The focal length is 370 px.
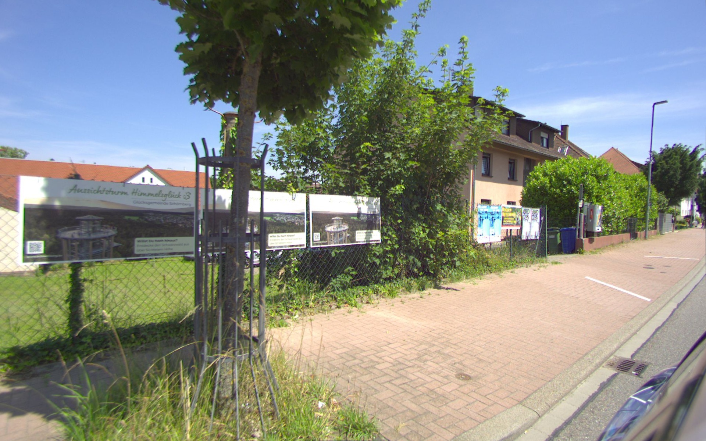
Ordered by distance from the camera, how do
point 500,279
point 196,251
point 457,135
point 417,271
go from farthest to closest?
point 500,279, point 457,135, point 417,271, point 196,251

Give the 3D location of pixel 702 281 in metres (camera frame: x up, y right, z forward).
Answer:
(-1.48, 8.42, 8.66)

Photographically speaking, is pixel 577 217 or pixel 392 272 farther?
pixel 577 217

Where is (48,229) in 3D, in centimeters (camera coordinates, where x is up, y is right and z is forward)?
(-11, -251, 306)

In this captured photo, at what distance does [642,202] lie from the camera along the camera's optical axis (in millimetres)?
22594

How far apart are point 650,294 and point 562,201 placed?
10.4 m

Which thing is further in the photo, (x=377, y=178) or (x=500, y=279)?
(x=500, y=279)

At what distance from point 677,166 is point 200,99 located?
124 feet

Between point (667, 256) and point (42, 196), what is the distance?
1738 cm

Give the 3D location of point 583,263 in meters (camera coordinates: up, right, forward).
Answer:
(-1.32, 6.78, 10.55)

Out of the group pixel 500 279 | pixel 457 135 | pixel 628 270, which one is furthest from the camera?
pixel 628 270

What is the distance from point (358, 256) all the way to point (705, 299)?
6.49 meters

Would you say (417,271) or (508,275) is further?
(508,275)

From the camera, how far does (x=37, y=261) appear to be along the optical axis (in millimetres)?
3047

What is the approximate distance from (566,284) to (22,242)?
27.8 ft

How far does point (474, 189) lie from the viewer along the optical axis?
67.4 feet

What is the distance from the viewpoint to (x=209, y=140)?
2.10 m

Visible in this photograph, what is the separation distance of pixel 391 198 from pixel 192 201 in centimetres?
344

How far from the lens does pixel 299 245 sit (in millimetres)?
4850

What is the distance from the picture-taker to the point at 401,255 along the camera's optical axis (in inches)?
252

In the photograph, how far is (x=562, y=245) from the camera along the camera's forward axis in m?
15.9

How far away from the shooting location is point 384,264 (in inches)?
247

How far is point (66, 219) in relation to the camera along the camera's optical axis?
3161 millimetres
